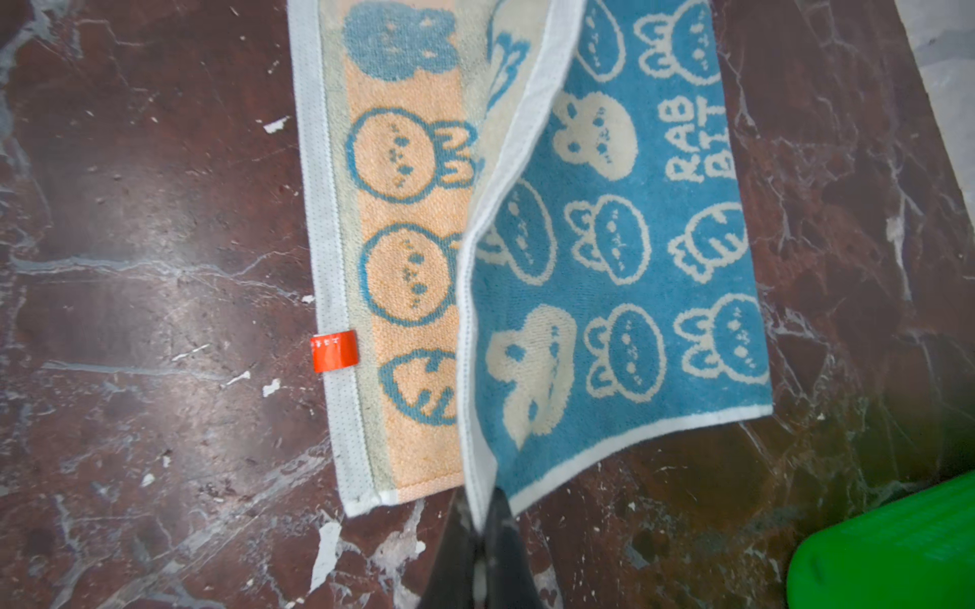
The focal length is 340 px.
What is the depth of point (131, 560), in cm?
13.8
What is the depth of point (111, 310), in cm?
14.5
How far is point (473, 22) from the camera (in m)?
0.19
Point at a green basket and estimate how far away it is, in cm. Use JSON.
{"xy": [844, 569], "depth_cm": 18.8}
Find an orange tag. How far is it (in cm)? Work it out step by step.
Position in the image: (336, 347)
Edge pixels: (313, 355), (357, 348)
Apparent size = sqrt((357 - 313)^2 + (355 - 348)^2) = 45 px
True size: about 1.9 cm
Depth = focal length * true size / apparent size = 340 * 1.9 / 45 = 14.4 cm
